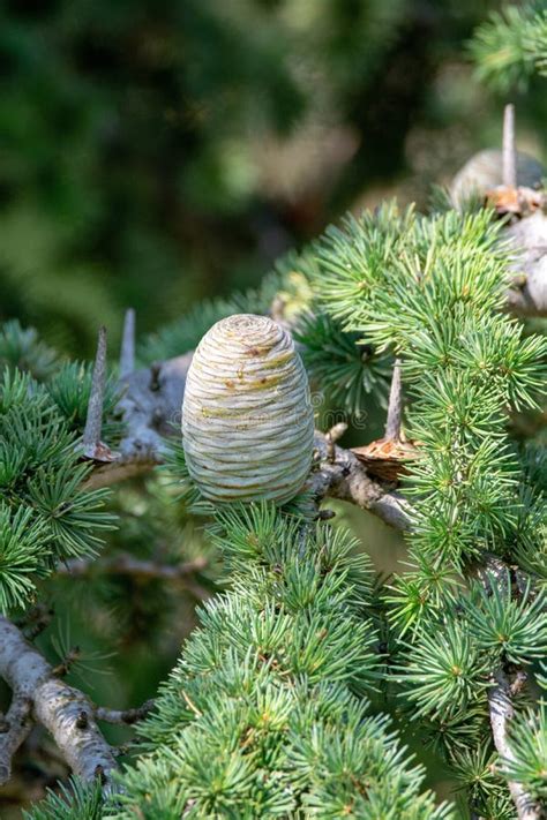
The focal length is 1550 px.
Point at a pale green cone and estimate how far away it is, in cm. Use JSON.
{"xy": [247, 413], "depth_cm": 66.8}
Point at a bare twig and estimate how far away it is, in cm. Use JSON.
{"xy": [96, 399], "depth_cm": 70.1}
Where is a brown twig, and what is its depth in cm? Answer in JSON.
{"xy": [509, 148], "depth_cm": 82.9}
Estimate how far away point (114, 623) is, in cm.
97.7
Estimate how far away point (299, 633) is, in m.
0.63
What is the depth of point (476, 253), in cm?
74.3
